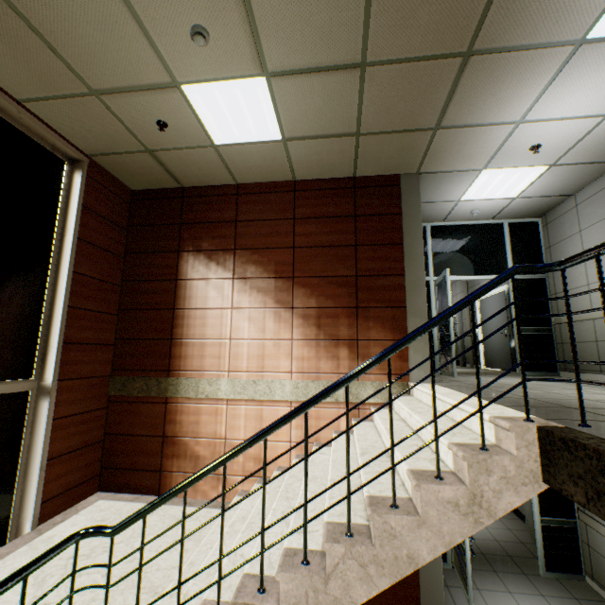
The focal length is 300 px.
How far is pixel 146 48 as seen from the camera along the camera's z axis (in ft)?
9.62

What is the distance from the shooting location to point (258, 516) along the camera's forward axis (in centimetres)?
304

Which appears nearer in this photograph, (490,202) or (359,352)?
(359,352)

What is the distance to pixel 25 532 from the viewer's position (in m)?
3.64

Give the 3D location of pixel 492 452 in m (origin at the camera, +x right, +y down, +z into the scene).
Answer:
(1.13, 0.89, 1.79)

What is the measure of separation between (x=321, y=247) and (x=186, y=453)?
151 inches

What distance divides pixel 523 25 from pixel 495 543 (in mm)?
8645

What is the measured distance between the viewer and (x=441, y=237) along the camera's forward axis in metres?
6.67

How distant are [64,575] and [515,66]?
6.75 meters

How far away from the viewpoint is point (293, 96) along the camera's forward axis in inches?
136

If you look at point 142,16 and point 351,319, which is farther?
point 351,319

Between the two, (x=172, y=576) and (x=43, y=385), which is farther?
(x=43, y=385)

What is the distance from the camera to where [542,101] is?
350cm

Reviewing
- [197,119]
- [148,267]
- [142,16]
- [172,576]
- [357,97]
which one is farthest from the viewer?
[148,267]

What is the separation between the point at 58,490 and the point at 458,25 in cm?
692

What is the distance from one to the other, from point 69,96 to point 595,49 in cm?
554

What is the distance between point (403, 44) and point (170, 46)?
2.22 m

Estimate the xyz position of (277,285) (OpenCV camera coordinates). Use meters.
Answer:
(-0.40, -0.27, 4.89)

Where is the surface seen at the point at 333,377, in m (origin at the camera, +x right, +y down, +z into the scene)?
(0.46, 1.13, 4.54)

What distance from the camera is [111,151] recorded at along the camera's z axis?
175 inches

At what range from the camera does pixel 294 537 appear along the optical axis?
212 centimetres

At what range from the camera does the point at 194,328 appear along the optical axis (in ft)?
16.2

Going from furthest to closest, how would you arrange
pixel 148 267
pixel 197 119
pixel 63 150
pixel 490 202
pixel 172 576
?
pixel 490 202 > pixel 148 267 > pixel 63 150 > pixel 197 119 > pixel 172 576
